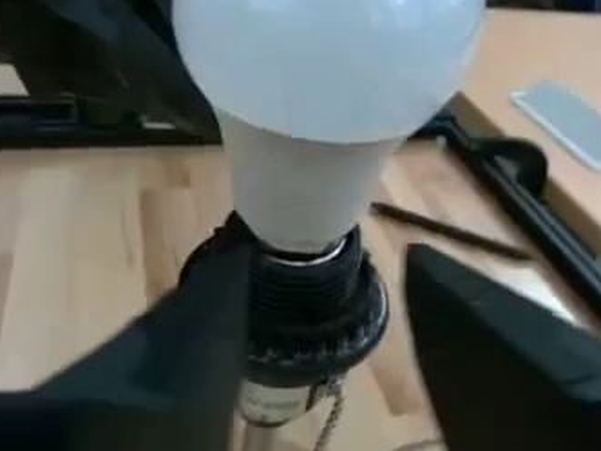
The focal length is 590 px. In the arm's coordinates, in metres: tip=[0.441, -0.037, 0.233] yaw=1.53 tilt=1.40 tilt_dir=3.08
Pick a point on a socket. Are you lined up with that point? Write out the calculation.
Socket: pixel (310, 308)
Going straight down, the gripper lands at: (344, 269)
Gap right in the image ≈ -0.002 m
Gap up in the image ≈ 0.015 m, after correcting for the viewing angle (in raw pixels, the point is below the landing spot)
Image right, in the arm's axes = (cos(yaw), sin(yaw)) = (cos(1.53), sin(1.53)) = (0.041, 0.999)
Image up, in the arm's axes = (-sin(yaw), cos(yaw)) = (-0.999, 0.041)
Move = gap right × image right + gap up × image up = -0.002 × (0.041, 0.999) + 0.015 × (-0.999, 0.041) = (-0.015, -0.001) m
Goal = tip + move = (0.441, -0.037) + (-0.015, -0.001) = (0.426, -0.038) m
Distance to move = √((-0.015)² + (-0.001)²) = 0.015 m
Lined up (within 0.02 m)? 0.015 < 0.02, so yes
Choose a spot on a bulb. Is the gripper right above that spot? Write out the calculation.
Bulb: pixel (328, 0)
Going straight down, the gripper lands at: (344, 269)
Gap right in the image ≈ -0.010 m
Gap up in the image ≈ 0.004 m
Image right, in the arm's axes = (cos(yaw), sin(yaw)) = (cos(1.53), sin(1.53)) = (0.041, 0.999)
Image up, in the arm's axes = (-sin(yaw), cos(yaw)) = (-0.999, 0.041)
Move = gap right × image right + gap up × image up = -0.010 × (0.041, 0.999) + 0.004 × (-0.999, 0.041) = (-0.004, -0.010) m
Goal = tip + move = (0.441, -0.037) + (-0.004, -0.010) = (0.437, -0.047) m
Distance to move = √((-0.004)² + (-0.010)²) = 0.011 m
Lined up (within 0.02 m)? 0.011 < 0.02, so yes
